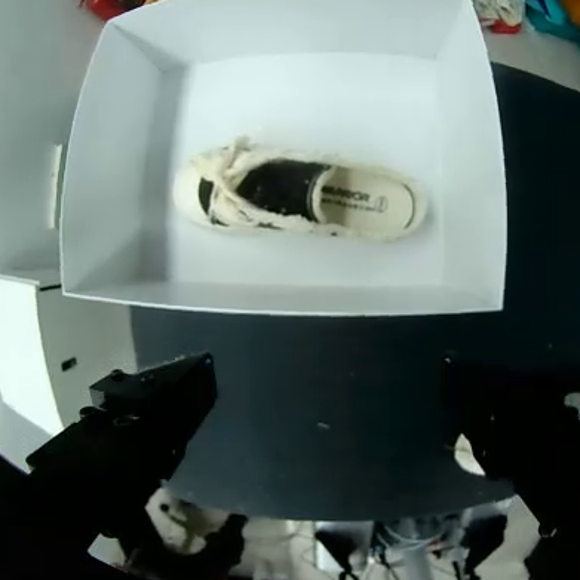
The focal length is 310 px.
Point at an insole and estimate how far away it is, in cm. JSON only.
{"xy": [362, 200], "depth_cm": 31.8}
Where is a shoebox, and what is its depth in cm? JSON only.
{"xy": [379, 79], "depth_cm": 33.7}
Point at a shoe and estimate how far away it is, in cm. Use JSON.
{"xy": [246, 186], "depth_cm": 28.9}
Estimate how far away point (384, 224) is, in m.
0.32
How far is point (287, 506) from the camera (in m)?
0.35
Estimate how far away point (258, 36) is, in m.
0.30
